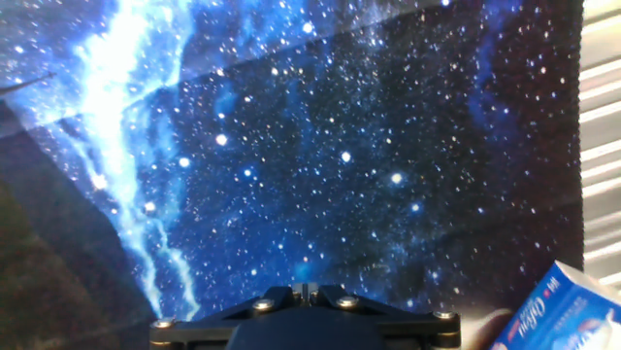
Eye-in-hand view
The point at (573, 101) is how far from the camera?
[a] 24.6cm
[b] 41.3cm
b
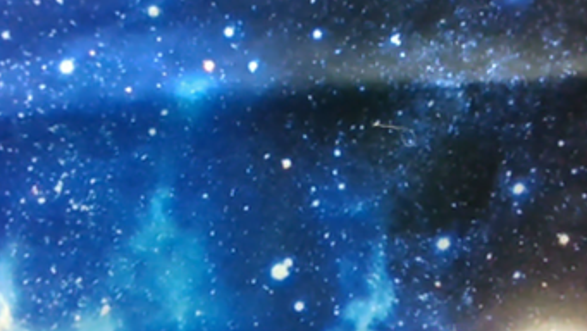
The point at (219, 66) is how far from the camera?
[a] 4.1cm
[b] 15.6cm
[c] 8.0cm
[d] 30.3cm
d
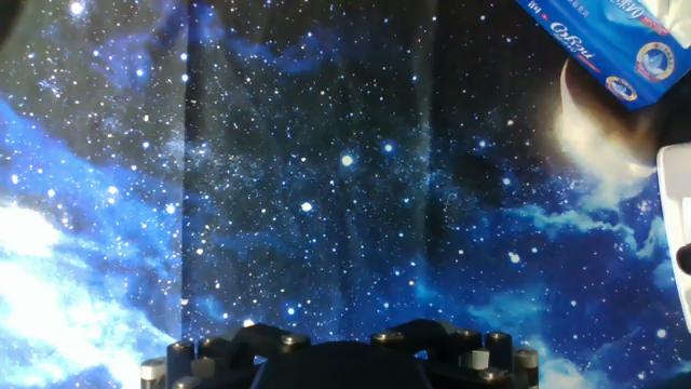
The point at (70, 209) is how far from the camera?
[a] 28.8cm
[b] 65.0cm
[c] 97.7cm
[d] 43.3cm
d
